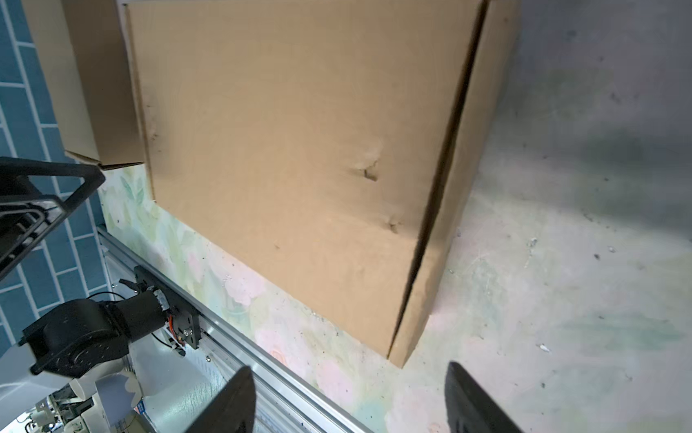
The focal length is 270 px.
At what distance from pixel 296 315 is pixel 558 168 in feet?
0.786

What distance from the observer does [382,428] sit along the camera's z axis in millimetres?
246

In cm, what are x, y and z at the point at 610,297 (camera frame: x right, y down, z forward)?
(12.8, 3.6, 13.2)

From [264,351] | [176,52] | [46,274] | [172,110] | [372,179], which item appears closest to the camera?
[372,179]

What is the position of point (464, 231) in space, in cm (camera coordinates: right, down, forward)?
(7.1, 0.8, 16.4)

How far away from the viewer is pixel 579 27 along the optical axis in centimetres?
11.8

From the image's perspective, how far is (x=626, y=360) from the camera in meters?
0.134

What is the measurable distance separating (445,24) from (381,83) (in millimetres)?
29

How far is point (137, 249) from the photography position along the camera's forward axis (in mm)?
507

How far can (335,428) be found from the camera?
0.288 m

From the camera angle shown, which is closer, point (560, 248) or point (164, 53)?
point (560, 248)

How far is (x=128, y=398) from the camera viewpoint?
710 millimetres

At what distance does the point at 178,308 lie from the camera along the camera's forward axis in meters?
0.431

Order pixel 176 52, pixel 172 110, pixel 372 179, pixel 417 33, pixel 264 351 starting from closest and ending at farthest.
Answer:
pixel 417 33
pixel 372 179
pixel 176 52
pixel 172 110
pixel 264 351

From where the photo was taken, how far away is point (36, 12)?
0.345 metres

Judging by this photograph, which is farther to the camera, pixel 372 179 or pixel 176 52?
pixel 176 52

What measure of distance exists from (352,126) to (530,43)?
0.089 metres

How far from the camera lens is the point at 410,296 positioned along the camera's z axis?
5.32 inches

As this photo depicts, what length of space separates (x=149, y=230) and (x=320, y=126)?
0.440 m

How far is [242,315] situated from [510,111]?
33.5cm

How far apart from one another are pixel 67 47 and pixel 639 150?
505 mm

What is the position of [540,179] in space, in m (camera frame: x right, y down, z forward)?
(0.096, -0.017, 0.138)

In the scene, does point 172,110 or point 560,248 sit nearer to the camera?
point 560,248
